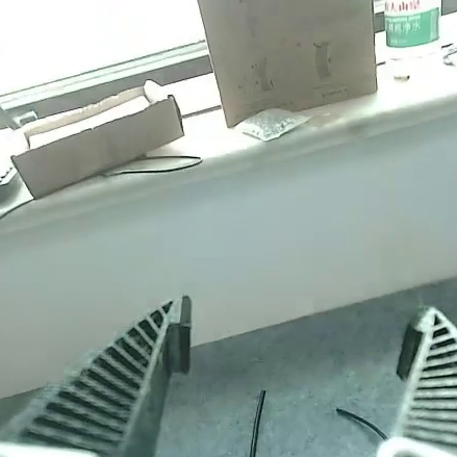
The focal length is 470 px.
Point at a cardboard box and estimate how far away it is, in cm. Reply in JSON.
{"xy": [100, 143], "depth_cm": 48.1}
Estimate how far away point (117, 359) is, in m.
0.096
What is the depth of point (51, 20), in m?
0.712
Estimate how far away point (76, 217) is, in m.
0.531
